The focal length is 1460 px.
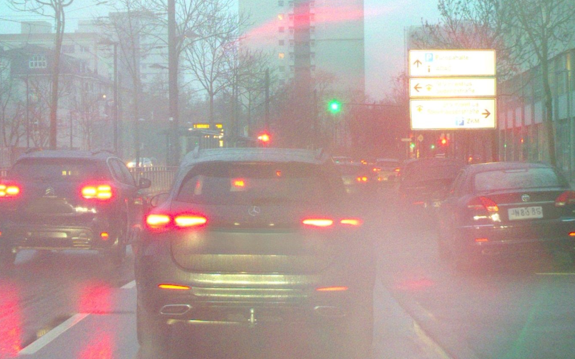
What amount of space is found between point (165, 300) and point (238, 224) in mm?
749

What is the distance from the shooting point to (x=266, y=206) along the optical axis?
10.5 metres

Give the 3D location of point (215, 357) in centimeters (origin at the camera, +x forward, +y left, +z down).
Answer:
(1043, 52, 126)

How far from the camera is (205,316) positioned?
10480 millimetres

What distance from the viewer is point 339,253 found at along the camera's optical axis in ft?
34.4

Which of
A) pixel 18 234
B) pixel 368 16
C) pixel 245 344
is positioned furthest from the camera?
pixel 368 16

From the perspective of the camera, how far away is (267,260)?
10460 millimetres

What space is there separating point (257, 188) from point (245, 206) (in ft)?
0.49

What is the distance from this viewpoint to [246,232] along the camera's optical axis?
10.5 metres

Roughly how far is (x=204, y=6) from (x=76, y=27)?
81.3 feet

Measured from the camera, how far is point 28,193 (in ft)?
65.0

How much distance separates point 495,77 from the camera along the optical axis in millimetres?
46153

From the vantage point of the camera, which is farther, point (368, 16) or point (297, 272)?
point (368, 16)

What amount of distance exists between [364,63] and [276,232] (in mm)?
36159

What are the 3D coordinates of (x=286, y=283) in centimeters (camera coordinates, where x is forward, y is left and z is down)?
(1044, 1, 74)

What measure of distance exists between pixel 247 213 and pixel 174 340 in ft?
3.40

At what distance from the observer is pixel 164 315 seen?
10376mm

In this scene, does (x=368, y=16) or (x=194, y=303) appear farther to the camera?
(x=368, y=16)

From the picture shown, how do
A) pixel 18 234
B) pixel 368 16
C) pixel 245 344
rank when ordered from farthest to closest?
pixel 368 16
pixel 18 234
pixel 245 344

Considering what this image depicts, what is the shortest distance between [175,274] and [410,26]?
120 feet

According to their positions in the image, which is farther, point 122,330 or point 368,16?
point 368,16

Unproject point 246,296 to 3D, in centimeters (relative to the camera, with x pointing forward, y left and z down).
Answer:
(1043, 29, 83)

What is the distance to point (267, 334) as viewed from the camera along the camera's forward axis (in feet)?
34.1
